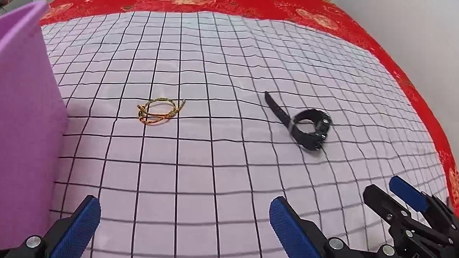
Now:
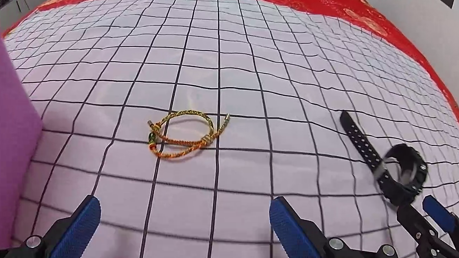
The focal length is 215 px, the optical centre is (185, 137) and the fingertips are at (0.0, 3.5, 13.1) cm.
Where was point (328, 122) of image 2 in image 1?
[253, 99]
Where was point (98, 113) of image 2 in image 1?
[105, 103]
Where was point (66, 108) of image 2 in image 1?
[83, 102]
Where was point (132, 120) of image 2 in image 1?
[127, 105]
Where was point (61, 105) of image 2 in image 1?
[78, 100]
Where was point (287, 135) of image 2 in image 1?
[222, 108]
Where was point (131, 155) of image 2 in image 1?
[128, 125]
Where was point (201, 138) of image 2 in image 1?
[168, 112]
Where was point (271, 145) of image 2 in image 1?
[210, 114]
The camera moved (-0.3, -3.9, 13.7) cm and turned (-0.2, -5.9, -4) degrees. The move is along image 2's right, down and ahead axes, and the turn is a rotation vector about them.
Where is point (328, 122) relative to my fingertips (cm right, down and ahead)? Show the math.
Match in image 1: (253, 99)
Lens distortion: too large to triangulate
Estimated depth ≈ 20.4 cm
Right of the camera ≈ 16.1 cm
Down from the camera ≈ -1.8 cm
Offset = (right, down, depth) - fingertips = (16.1, -1.8, 20.4) - (0.0, 3.5, 13.1) = (16.1, -5.3, 7.3) cm
Between the fingers? no
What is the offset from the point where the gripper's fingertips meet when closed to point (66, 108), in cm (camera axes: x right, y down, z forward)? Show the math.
Match in image 1: (83, 102)
Lens distortion: large, but it mostly cancels out here
Without the rotation = (83, 102) rotated by (0.2, 5.9, 4) degrees = (111, 97)
Disparity in x = 111 - 66 = 45 px
Pixels from centre = 111 - 185 = -74 px
Depth = (focal length × move right - pixels from centre × move ahead) / disparity = (215 × (-0.3) - (-74) × 13.7) / 45 = (-64.5 - (-1013.8)) / 45 = 949.3 / 45 = 21.1 cm
Right of the camera ≈ -13.3 cm
Down from the camera ≈ -3.2 cm
Offset = (right, down, depth) - fingertips = (-13.3, -3.2, 21.1) - (0.0, 3.5, 13.1) = (-13.3, -6.7, 8.0) cm
Between the fingers? no
